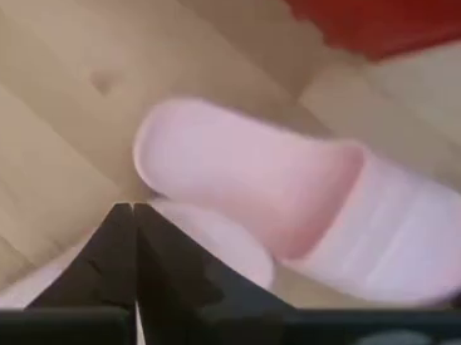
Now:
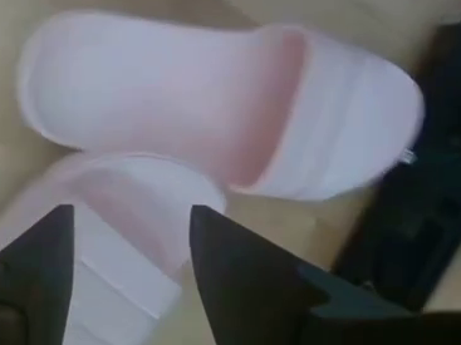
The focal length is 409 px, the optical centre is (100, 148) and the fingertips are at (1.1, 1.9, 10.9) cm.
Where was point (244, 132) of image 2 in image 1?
[303, 218]
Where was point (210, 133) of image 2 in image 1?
[271, 212]
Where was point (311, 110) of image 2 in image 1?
[363, 213]
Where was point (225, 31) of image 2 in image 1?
[300, 136]
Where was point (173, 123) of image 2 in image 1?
[246, 197]
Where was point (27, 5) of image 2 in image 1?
[155, 85]
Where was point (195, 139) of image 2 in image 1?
[261, 214]
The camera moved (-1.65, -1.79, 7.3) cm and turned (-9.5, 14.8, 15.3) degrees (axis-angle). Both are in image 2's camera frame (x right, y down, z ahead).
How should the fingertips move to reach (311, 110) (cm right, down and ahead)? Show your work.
Same point in image 1: (363, 213)
Lens distortion: small
Corrected for the turn = (363, 213) rotated by (9.5, -14.8, -15.3) degrees = (232, 91)
Shift in x = 232 - 311 = -79 px
Pixels from centre = 232 - 100 = 132 px
Depth = (focal length * move right - pixels from centre * move ahead) / shift = (409 * (-1.65) - 132 * 7.3) / (-79) = (-674.85 - 963.6) / (-79) = -1638.45 / (-79) = 20.7 cm
Right of the camera ~ 10.8 cm
Down from the camera ~ -1.9 cm
From the fingertips = (right, down, depth) - fingertips = (10.8, -1.9, 20.7) - (1.1, 1.9, 10.9) = (9.7, -3.8, 9.8) cm
Between the fingers? no
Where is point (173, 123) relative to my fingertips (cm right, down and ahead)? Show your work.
Same point in image 1: (246, 197)
Lens distortion: small
Corrected for the turn = (246, 197) rotated by (9.5, -14.8, -15.3) degrees = (134, 104)
Shift in x = 134 - 173 = -39 px
Pixels from centre = 134 - 100 = 34 px
Depth = (focal length * move right - pixels from centre * move ahead) / shift = (409 * (-1.65) - 34 * 7.3) / (-39) = (-674.85 - 248.2) / (-39) = -923.05 / (-39) = 23.7 cm
Right of the camera = (x - centre x) * depth / focal length = (173 - 100) * 23.7 / 409 = 4.2 cm
Down from the camera = (y - centre y) * depth / focal length = (123 - 148) * 23.7 / 409 = -1.4 cm
From the fingertips = (right, down, depth) - fingertips = (4.2, -1.4, 23.7) - (1.1, 1.9, 10.9) = (3.1, -3.3, 12.8) cm
Between the fingers? no
